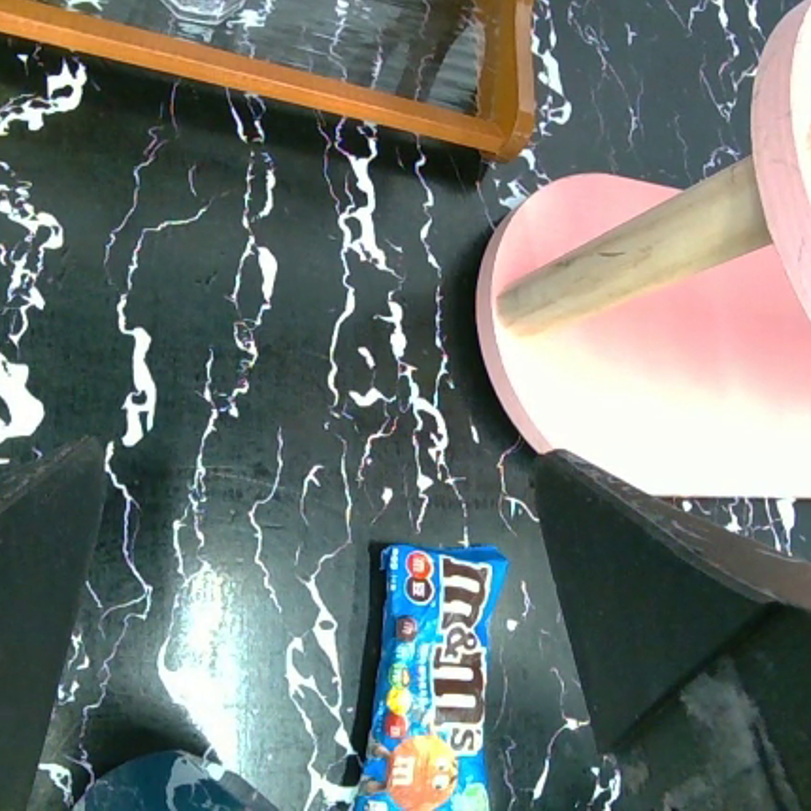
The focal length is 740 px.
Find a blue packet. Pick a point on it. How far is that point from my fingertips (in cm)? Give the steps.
Where the fingertips would meet: at (323, 460), depth ≈ 14.9 cm
Blue packet: at (425, 764), depth ≈ 30.4 cm
Ahead = object depth − fingertip depth = 30.4 − 14.9 = 15.5 cm
Right of the fingertips ≈ 4.0 cm
Down from the fingertips ≈ 14.7 cm
Distance = √(ahead² + right² + down²) = √(15.5² + 4.0² + 14.7²) = 21.7 cm
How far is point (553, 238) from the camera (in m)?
0.390
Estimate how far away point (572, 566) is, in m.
0.131
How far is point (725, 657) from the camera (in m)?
0.084
